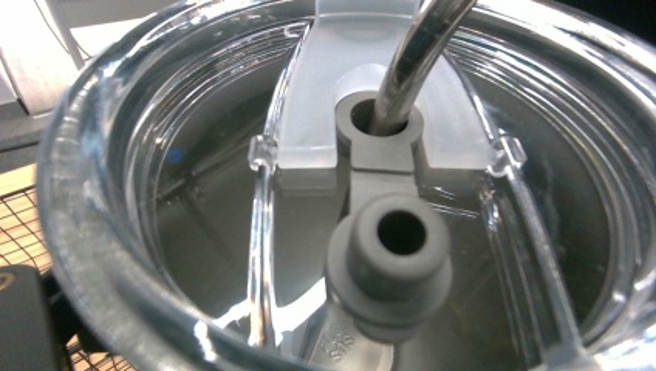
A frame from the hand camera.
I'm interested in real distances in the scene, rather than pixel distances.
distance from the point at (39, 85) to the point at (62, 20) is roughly 0.3 metres
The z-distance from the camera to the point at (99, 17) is 1.6 metres.
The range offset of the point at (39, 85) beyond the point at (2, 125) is 0.2 metres.
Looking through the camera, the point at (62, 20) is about 1.6 metres away.
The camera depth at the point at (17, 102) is 1.5 metres.
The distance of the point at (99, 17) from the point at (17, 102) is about 0.5 metres.
